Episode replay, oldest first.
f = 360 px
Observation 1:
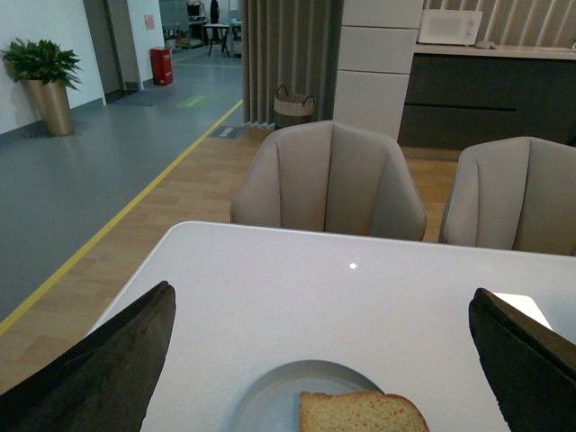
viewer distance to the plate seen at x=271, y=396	447 mm.
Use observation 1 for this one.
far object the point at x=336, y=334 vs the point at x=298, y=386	The point at x=336, y=334.
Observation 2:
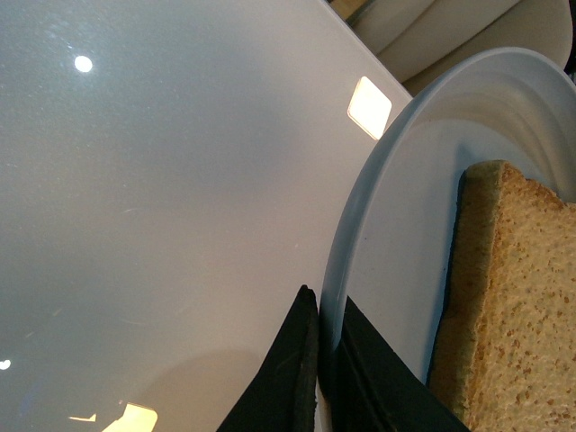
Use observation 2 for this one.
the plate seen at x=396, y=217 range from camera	123 mm.
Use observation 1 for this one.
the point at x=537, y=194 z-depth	857 mm.
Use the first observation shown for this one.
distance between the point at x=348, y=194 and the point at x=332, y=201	50 mm.
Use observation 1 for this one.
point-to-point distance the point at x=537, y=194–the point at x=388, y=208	355 mm.
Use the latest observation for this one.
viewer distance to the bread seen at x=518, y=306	134 mm.
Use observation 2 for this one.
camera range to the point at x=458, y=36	638 mm.
